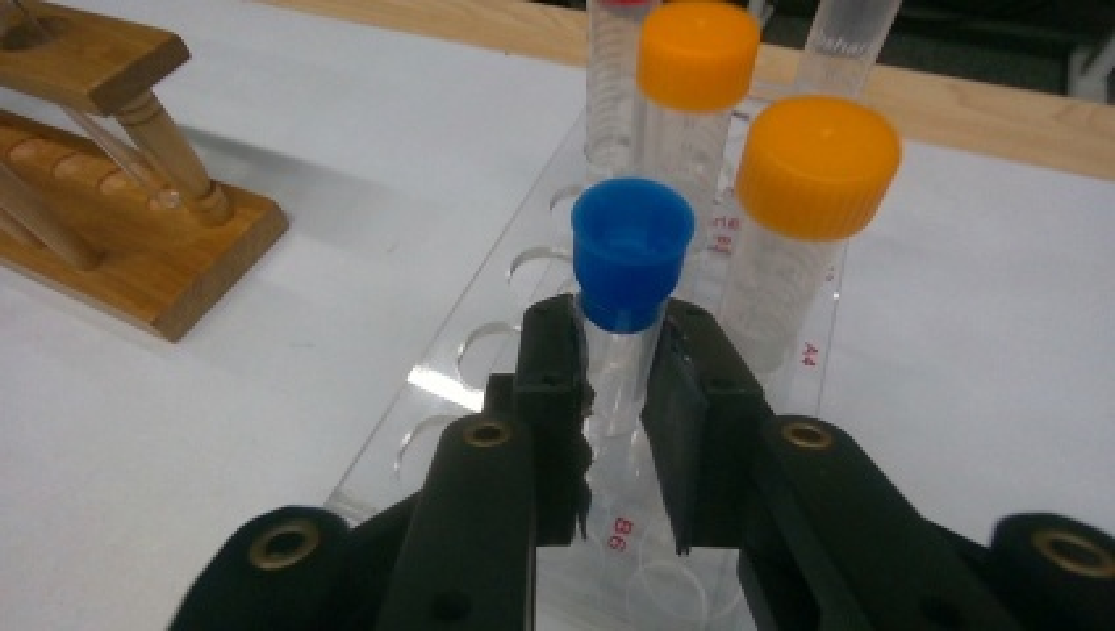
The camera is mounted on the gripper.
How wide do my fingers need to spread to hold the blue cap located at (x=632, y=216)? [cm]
1.2

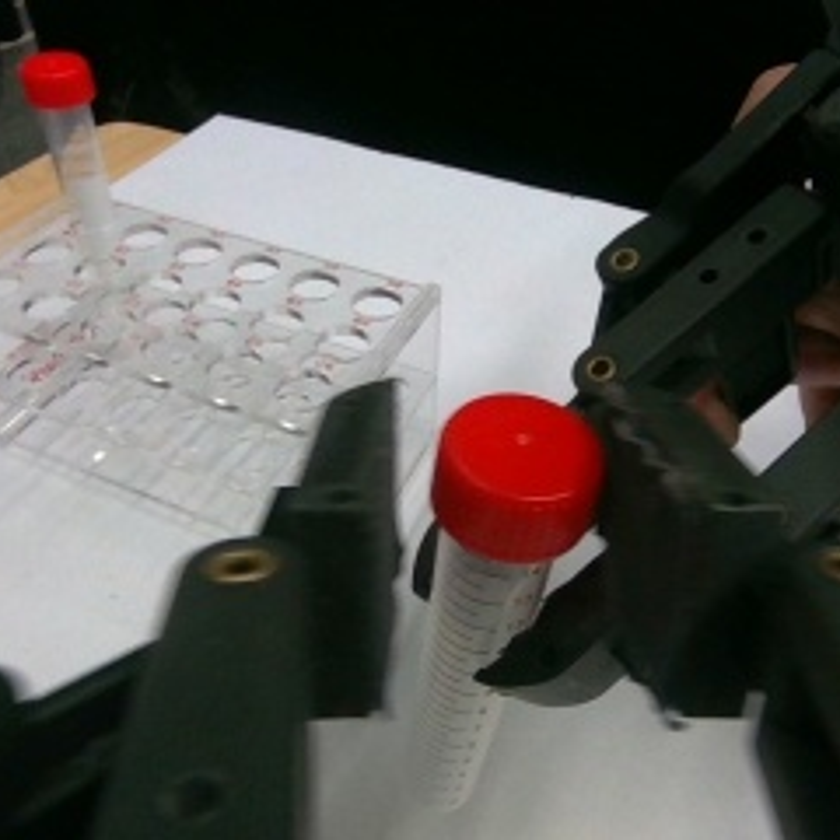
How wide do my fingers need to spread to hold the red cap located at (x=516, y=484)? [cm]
2.0

